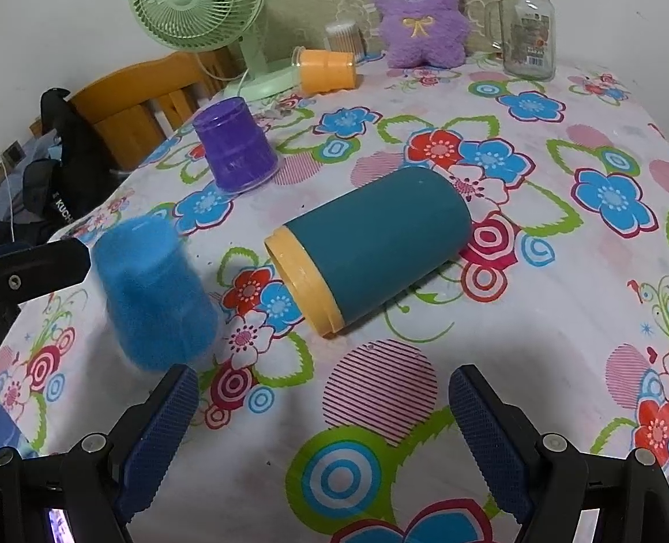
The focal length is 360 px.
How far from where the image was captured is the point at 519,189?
0.245 metres

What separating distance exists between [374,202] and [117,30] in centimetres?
89.1

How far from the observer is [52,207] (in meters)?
0.761

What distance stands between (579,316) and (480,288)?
0.065 m

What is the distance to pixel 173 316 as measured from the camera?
17.4 cm

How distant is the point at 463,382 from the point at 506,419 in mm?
24

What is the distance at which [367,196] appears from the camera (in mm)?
192

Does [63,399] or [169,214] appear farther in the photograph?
[169,214]

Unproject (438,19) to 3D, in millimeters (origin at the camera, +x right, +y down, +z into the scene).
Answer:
(150, -358, 396)

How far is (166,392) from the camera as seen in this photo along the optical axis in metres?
0.092

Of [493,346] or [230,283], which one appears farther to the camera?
[230,283]

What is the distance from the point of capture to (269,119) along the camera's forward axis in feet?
1.443

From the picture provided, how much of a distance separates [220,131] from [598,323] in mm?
319

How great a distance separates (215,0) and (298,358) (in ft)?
1.555

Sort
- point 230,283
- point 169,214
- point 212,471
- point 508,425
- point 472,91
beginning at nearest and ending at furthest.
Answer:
point 508,425, point 212,471, point 230,283, point 169,214, point 472,91

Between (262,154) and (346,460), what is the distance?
26.5 cm

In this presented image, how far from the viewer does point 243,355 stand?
20.7 cm

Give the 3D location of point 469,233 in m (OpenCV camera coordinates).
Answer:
(0.079, -0.022, 0.196)

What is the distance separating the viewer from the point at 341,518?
0.442 feet

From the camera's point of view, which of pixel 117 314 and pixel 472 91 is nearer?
pixel 117 314

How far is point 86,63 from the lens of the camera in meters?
0.692

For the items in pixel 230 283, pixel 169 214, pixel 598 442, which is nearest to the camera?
pixel 598 442

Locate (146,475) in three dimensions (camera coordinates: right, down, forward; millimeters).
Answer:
(-46, 51, 68)
